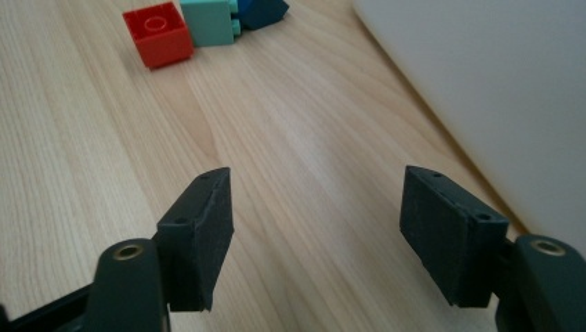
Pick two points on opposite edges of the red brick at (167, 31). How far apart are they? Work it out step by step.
True size ≈ 3.1 cm
Opposite edges: (135, 42), (186, 25)
Size in pixels = √((186 - 135)² + (42 - 25)²) = 54 px
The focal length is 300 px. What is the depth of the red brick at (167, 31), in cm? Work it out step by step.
Distance from the camera = focal length · true size / size in pixels = 300 · 3.1 / 54 = 17.2 cm
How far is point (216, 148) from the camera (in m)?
0.16
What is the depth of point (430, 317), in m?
0.12
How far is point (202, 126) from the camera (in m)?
0.17
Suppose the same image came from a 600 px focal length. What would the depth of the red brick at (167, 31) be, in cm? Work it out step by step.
Distance from the camera = focal length · true size / size in pixels = 600 · 3.1 / 54 = 34.4 cm
